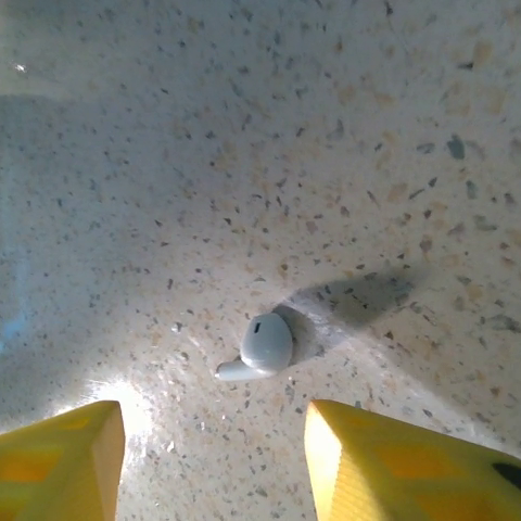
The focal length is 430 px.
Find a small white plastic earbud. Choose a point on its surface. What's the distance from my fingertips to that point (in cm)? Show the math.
Where the fingertips would meet: pixel (214, 422), depth ≈ 9.3 cm
Small white plastic earbud: pixel (267, 342), depth ≈ 11.8 cm
Forward = object depth - fingertip depth = 11.8 - 9.3 = 2.5 cm
Right of the fingertips ≈ 1.5 cm
Down from the fingertips ≈ -1.3 cm
Total distance = √(forward² + right² + down²) = √(2.5² + 1.5² + (-1.3)²) = 3.2 cm
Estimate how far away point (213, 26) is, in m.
0.122
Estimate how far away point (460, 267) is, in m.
0.092
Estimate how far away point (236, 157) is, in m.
0.125
